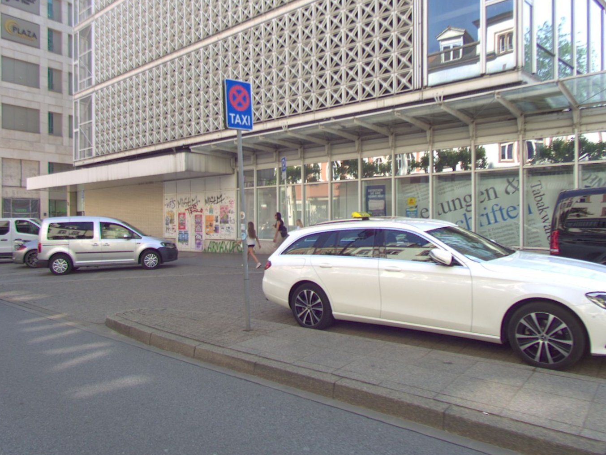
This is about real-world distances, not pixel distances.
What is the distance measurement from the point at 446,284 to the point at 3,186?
152 feet

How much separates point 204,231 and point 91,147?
10.7m

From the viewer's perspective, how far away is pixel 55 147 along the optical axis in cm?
4373

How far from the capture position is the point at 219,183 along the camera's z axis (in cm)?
2056

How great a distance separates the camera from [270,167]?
734 inches

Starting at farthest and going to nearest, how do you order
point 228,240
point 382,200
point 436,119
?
point 228,240, point 382,200, point 436,119

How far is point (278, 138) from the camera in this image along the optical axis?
16.0 meters

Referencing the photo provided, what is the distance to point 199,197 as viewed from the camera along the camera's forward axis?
845 inches

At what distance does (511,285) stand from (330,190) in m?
15.0

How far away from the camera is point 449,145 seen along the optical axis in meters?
14.0

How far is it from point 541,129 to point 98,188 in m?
24.6

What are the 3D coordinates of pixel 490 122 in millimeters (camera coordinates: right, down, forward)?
(5454, -2984, 13254)

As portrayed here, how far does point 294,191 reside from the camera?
67.8 ft

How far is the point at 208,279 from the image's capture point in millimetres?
11743

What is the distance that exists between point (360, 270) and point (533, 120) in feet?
30.8

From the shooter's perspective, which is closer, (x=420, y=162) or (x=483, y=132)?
(x=483, y=132)

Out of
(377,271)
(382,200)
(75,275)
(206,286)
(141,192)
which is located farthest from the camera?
(141,192)

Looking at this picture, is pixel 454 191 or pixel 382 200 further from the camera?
pixel 382 200

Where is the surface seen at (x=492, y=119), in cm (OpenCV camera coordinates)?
(548, -305, 1315)

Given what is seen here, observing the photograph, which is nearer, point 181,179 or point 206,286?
point 206,286

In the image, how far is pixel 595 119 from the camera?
11633 mm

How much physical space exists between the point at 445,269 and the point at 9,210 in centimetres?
4605

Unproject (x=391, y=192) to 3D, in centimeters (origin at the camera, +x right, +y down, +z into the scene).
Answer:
(295, -112, 1502)
